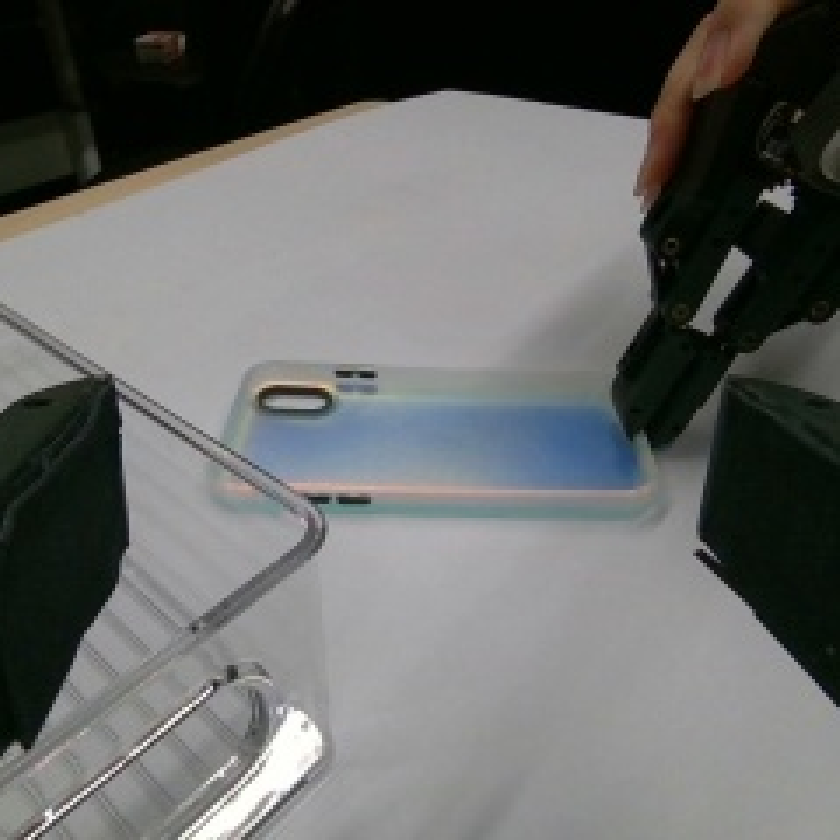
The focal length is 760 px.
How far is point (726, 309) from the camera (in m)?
0.257
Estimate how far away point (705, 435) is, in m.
0.280
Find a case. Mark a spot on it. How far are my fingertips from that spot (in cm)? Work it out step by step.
Where the fingertips would meet: pixel (430, 433), depth ≈ 11.2 cm
Case: pixel (386, 439), depth ≈ 28.3 cm
Ahead = object depth − fingertip depth = 28.3 − 11.2 = 17.1 cm
Right of the fingertips ≈ -0.1 cm
Down from the fingertips ≈ 0.5 cm
Straight-line distance = √(ahead² + right² + down²) = √(17.1² + (-0.1)² + 0.5²) = 17.1 cm
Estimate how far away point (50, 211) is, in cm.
55.1
